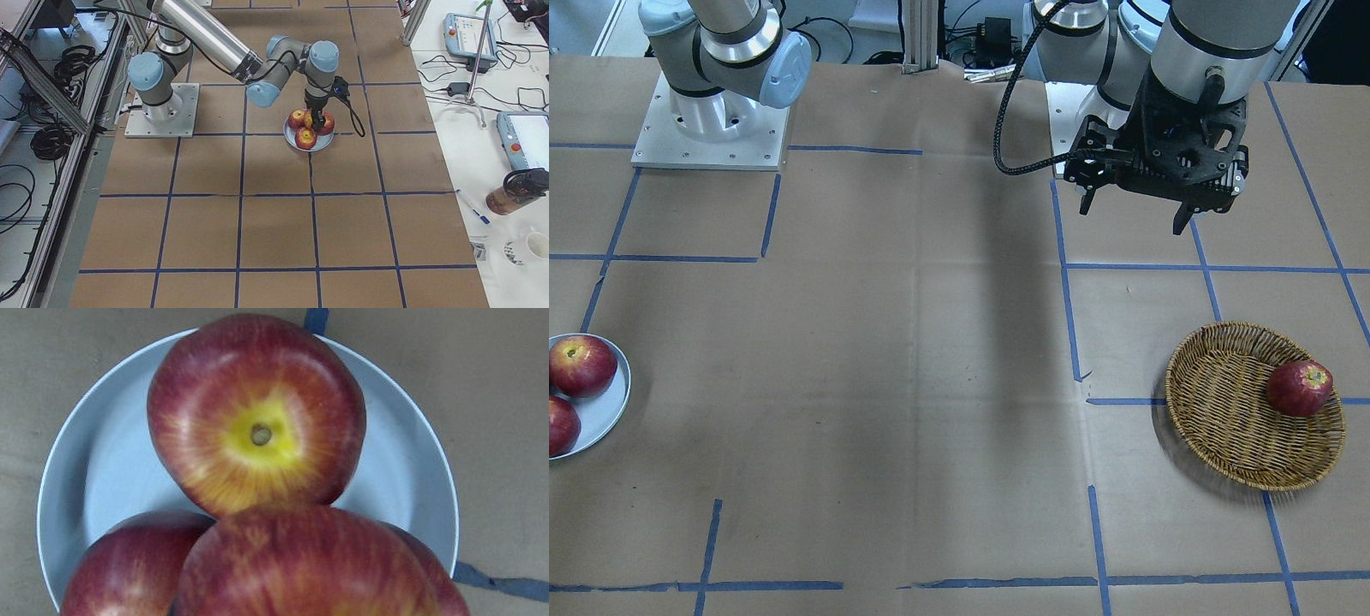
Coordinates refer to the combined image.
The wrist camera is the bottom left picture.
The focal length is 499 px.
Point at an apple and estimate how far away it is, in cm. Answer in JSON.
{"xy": [305, 609], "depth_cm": 10.5}
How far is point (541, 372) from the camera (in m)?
0.224
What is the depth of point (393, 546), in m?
0.116
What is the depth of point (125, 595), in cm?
17.2
